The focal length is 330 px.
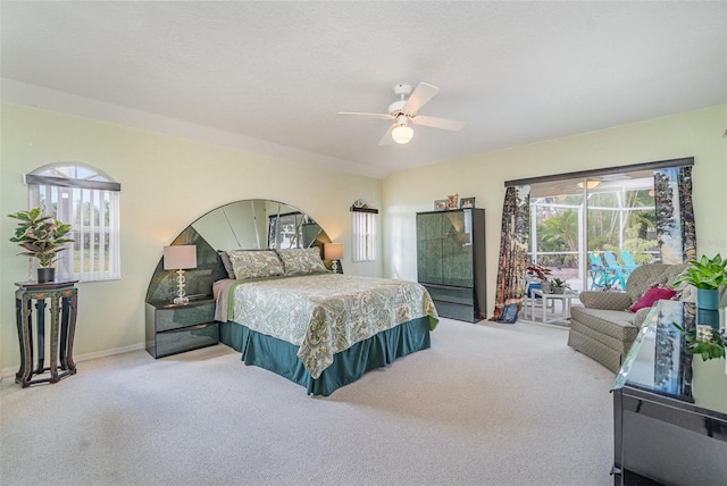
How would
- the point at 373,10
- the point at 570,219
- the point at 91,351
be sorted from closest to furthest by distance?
the point at 373,10 < the point at 91,351 < the point at 570,219

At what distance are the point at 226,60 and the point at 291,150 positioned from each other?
2.46 m

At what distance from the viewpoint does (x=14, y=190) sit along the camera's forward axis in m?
3.08

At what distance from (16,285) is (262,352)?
2.28m

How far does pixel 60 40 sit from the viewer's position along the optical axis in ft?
7.59

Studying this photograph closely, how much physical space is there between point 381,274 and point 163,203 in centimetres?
418

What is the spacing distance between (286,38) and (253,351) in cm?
284

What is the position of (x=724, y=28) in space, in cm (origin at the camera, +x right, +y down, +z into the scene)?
(245, -145, 222)

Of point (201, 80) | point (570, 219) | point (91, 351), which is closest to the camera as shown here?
point (201, 80)

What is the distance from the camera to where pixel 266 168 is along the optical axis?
196 inches

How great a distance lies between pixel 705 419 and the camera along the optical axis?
98 centimetres

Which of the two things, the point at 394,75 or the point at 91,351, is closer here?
the point at 394,75

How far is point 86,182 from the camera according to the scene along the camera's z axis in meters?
3.44

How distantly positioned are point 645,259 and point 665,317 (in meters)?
2.62

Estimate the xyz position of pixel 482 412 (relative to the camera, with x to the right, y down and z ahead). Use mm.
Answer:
(867, 1241, 2389)

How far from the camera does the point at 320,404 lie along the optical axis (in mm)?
2539

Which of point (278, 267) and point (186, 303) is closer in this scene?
point (186, 303)

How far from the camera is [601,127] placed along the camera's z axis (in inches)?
166

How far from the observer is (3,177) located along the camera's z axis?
3031 millimetres

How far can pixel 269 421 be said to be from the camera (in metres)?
2.31

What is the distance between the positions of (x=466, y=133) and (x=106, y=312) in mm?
4840

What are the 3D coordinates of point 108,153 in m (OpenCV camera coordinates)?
(-2.80, -0.98, 3.60)

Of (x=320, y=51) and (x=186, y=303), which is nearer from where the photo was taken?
(x=320, y=51)
